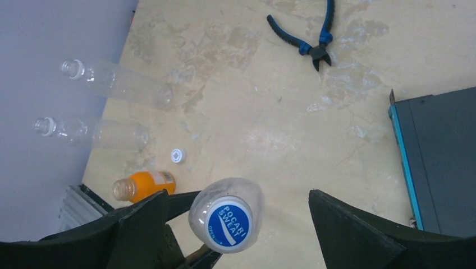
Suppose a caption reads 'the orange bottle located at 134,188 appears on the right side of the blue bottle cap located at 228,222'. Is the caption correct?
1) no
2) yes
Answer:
1) no
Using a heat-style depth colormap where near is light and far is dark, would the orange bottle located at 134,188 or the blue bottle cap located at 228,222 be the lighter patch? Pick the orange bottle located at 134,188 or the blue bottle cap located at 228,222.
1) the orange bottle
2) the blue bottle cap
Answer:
2) the blue bottle cap
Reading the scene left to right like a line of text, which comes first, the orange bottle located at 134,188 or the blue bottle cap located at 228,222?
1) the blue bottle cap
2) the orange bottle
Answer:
2) the orange bottle
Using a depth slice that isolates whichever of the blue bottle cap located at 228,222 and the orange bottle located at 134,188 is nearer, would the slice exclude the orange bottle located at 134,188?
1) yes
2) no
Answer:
1) yes
